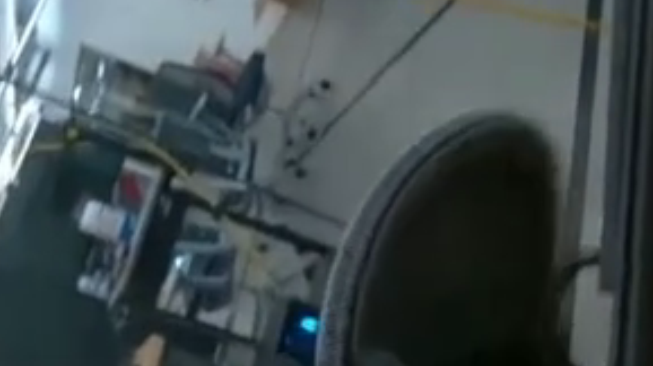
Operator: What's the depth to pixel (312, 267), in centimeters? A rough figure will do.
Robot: Somewhere near 343 cm.
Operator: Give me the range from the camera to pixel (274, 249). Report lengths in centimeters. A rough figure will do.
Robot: It's about 350 cm away.
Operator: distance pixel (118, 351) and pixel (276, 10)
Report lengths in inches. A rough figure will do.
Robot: Just about 121 in.
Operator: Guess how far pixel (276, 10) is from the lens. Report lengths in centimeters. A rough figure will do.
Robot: I'd estimate 509 cm.
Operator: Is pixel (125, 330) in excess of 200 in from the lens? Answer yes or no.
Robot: no
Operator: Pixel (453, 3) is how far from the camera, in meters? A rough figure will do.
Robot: Approximately 3.47 m.
